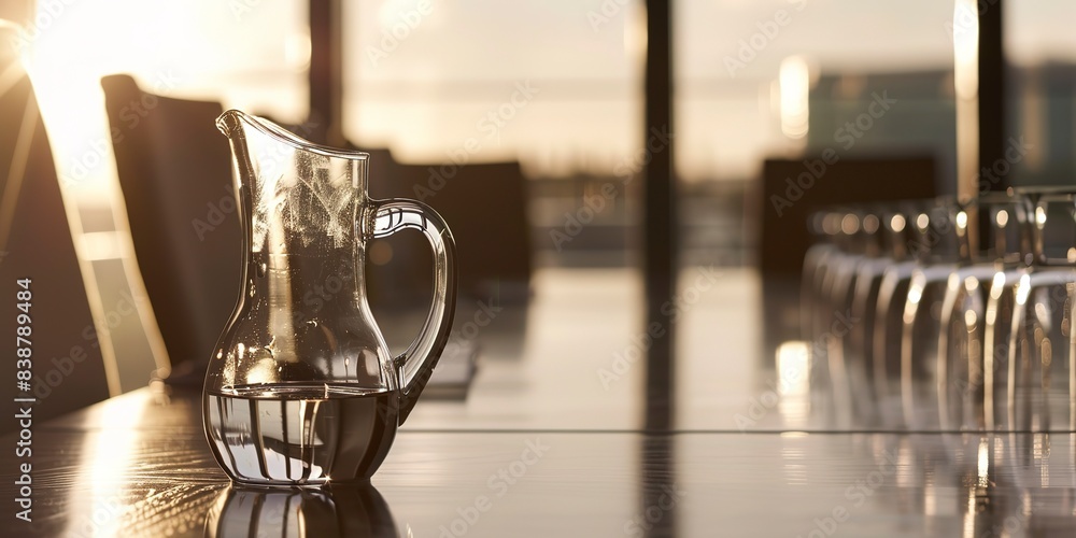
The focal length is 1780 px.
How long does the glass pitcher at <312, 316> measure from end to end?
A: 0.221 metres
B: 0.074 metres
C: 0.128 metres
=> A
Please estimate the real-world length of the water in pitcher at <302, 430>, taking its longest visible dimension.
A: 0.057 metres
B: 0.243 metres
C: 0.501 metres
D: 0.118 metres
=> D
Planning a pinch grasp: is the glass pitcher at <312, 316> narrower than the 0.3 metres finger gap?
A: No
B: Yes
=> B
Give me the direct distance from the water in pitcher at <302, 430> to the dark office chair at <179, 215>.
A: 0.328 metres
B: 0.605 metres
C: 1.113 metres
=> C
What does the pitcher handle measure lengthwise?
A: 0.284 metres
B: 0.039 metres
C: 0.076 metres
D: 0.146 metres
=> D
